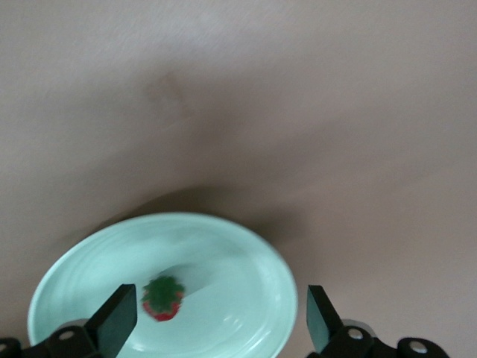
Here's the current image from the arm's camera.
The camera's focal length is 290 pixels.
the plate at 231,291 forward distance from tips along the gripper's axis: 8.0 cm
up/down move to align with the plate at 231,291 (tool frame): down by 3.8 cm
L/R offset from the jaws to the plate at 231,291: right by 0.2 cm
